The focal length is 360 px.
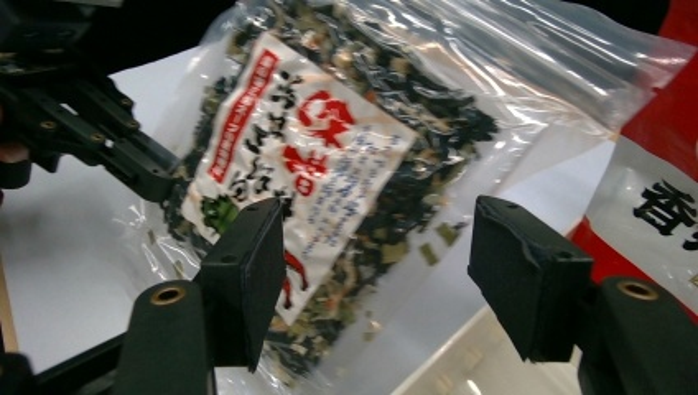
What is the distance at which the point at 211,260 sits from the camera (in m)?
0.070

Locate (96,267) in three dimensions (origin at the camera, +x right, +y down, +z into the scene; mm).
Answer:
(-199, 55, 280)

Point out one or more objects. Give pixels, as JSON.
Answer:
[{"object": "bag", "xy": [330, 148]}]

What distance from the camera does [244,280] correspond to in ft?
0.225

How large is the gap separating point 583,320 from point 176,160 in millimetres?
218

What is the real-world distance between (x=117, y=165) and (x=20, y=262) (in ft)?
0.538

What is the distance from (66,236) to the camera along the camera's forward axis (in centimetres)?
30.4

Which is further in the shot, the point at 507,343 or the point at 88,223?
the point at 88,223

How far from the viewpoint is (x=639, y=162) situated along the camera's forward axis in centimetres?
19.0

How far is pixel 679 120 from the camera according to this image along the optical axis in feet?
0.538

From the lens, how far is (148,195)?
8.61 inches

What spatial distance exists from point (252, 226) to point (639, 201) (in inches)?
8.40

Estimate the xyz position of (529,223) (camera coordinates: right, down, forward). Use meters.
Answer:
(0.042, 0.006, 0.083)

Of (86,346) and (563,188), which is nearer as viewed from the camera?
(86,346)

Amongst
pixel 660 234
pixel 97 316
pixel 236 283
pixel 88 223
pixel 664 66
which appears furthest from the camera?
pixel 88 223

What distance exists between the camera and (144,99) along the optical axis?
447 mm

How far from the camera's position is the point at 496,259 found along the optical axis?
86 mm

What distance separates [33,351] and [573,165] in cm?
45.9
